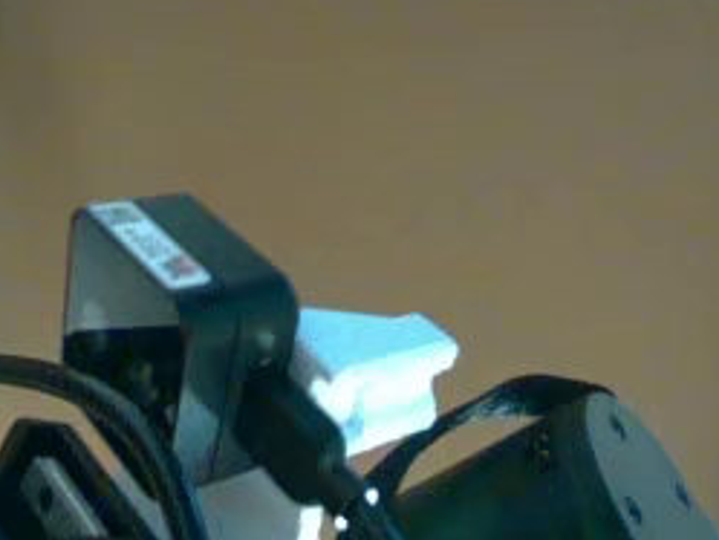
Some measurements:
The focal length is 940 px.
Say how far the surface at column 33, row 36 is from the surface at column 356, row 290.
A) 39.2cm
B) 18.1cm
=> A) 39.2cm
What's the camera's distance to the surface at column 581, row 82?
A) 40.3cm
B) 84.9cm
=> B) 84.9cm
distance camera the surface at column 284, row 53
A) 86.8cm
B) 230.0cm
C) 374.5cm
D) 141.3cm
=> A) 86.8cm
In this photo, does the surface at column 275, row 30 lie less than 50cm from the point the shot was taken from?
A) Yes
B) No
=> B) No
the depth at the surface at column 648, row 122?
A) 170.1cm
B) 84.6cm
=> B) 84.6cm
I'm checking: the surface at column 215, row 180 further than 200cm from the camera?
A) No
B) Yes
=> A) No
